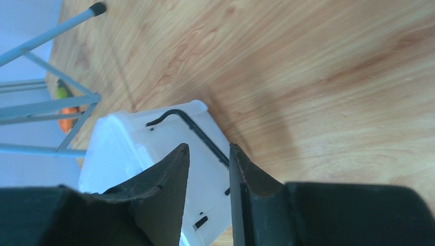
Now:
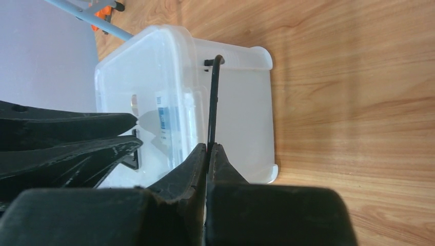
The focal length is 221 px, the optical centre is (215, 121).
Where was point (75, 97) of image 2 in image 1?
hidden
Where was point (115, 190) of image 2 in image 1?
on the gripper
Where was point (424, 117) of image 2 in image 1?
hidden
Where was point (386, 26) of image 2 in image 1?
[272, 137]
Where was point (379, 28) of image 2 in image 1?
[269, 138]
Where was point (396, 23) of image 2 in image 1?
[276, 136]
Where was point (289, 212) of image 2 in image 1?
on the gripper
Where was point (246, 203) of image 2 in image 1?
on the gripper
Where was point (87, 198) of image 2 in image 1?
on the gripper
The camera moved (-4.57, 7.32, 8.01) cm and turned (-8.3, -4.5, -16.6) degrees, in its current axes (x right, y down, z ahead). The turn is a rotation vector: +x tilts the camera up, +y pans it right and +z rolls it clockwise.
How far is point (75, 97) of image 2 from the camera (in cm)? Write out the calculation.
Same point in image 1: hidden, so can't triangulate
Estimated depth ≈ 80.1 cm
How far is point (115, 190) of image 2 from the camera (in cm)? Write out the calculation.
Same point in image 1: it moves with the camera, so can't triangulate
Estimated depth ≈ 3.4 cm
